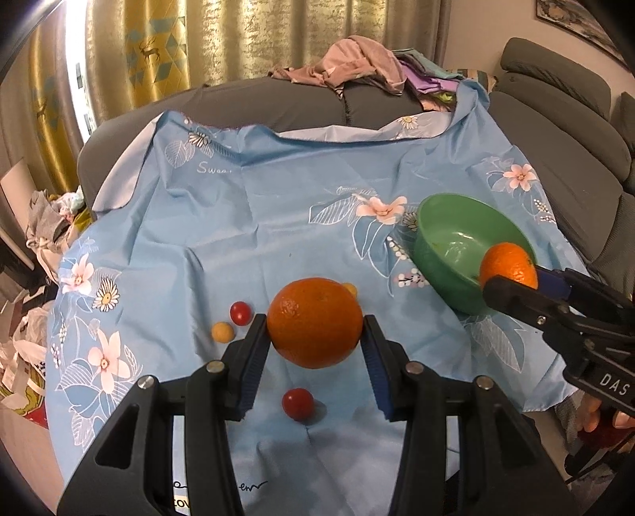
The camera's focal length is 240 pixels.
[request] The small red fruit at (298, 405) from the light blue flowered cloth at (210, 219), distance? Use centimetres. Roughly is fine. Use a full sentence.
[reply] The estimated distance from the light blue flowered cloth at (210, 219) to the small red fruit at (298, 405) is 30 cm.
[request] How far does the green bowl at (457, 230) lie from the point of view of this shot? Use centimetres. Roughly is fine. Use a full sentence.
[reply] In this image, the depth of the green bowl at (457, 230) is roughly 37 cm.
[request] What does the orange at (314, 318) measure across? Use centimetres. Roughly is fine. Use a full sentence.
[reply] A grasp on the orange at (314, 318) requires a jaw opening of about 4 cm.
